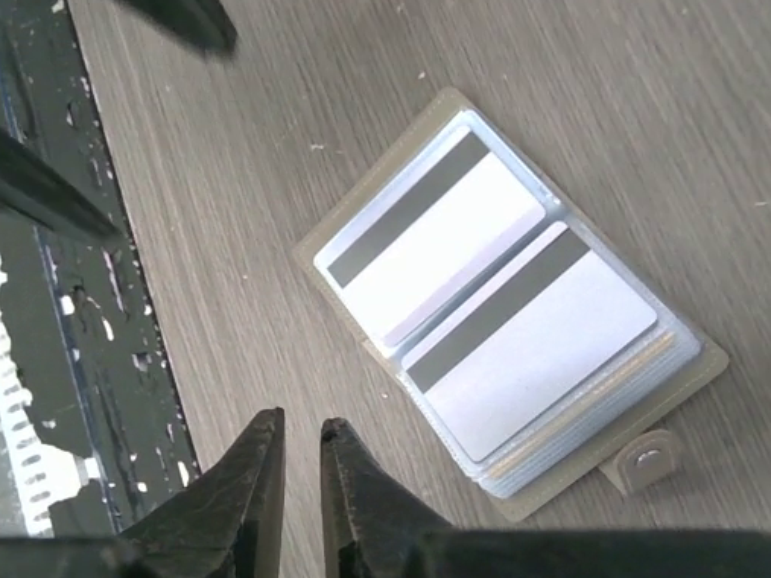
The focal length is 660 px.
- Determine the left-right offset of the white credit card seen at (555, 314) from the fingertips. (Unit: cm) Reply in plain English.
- The lateral shift required before the jaws line up with the white credit card seen at (555, 314) is 9.5 cm to the right.
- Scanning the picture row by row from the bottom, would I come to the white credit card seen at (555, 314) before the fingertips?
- No.
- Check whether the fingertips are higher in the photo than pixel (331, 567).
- Yes.
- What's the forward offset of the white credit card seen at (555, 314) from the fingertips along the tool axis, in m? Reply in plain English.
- Depth-wise, along the approach, the white credit card seen at (555, 314) lies in front of the fingers by 0.088 m.
